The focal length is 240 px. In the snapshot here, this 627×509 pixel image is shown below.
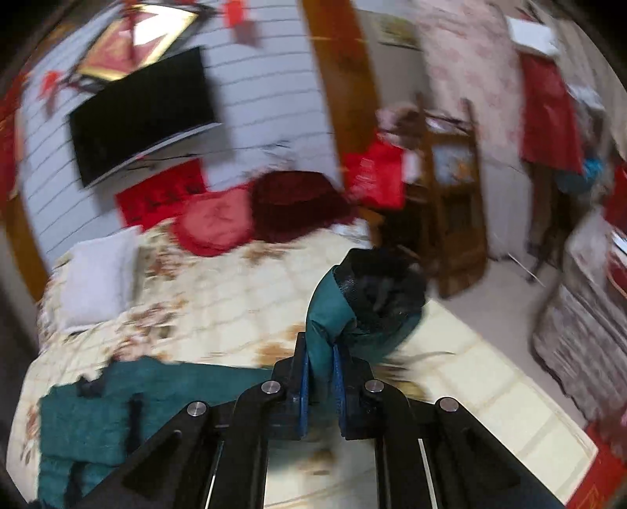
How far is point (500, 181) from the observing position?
929mm

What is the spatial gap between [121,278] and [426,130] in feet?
4.23

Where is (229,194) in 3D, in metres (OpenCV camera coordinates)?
(-0.388, -0.373, 0.995)

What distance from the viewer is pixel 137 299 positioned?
2.439 ft

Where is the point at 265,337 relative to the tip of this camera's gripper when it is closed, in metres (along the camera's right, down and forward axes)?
(-0.096, 0.076, 0.314)

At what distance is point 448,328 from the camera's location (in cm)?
35.9

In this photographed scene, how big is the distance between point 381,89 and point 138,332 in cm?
144.7

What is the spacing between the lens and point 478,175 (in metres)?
0.89

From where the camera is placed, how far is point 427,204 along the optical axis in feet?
2.93

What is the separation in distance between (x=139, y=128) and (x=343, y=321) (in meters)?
1.13

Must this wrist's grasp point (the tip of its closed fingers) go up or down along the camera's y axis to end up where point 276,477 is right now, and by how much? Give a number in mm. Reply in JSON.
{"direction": "down", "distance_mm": 205}

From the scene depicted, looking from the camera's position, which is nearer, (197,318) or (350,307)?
(350,307)

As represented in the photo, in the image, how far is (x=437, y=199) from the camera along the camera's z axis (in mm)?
870

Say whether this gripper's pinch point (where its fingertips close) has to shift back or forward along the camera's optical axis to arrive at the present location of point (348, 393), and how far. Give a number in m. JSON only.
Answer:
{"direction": "back", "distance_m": 0.050}

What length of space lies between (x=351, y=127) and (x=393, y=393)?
4.071 feet

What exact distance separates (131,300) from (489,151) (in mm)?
1714

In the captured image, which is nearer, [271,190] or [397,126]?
[397,126]

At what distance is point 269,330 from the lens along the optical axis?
1.501 feet

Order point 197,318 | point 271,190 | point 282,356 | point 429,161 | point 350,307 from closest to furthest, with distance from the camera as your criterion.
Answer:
point 350,307 < point 282,356 < point 197,318 < point 429,161 < point 271,190

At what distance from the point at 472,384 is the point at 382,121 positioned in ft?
3.41

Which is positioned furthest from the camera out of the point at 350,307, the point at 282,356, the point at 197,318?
the point at 197,318

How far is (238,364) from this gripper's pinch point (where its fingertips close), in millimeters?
320

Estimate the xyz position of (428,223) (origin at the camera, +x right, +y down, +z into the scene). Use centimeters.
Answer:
(48.2, -23.3, 93.9)

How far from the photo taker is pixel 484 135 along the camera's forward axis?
2.675 ft

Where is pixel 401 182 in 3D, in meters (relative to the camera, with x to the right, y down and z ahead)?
(0.362, -0.406, 0.926)

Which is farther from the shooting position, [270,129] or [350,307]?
[270,129]

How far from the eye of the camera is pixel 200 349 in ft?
1.44
